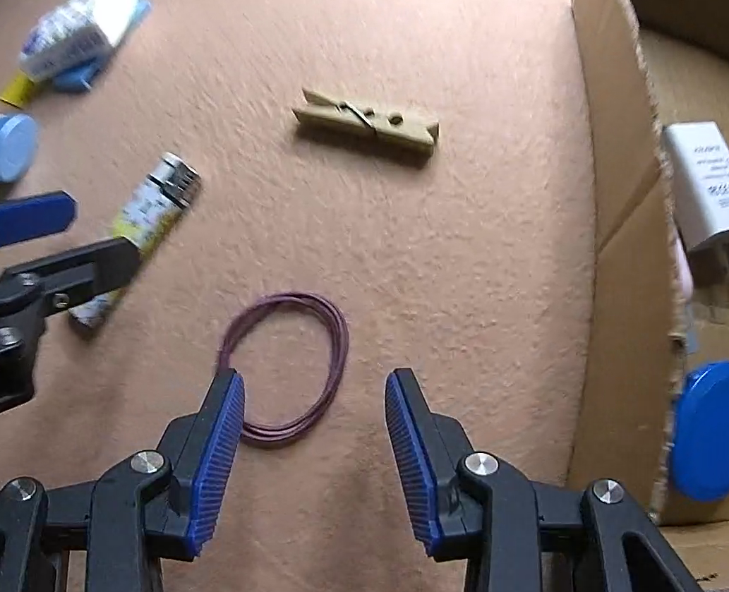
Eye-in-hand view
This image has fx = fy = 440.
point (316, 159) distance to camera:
0.171 m.
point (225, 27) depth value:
0.198 m.
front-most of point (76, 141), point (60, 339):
Point (60, 339).
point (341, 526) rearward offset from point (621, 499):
0.068 m.
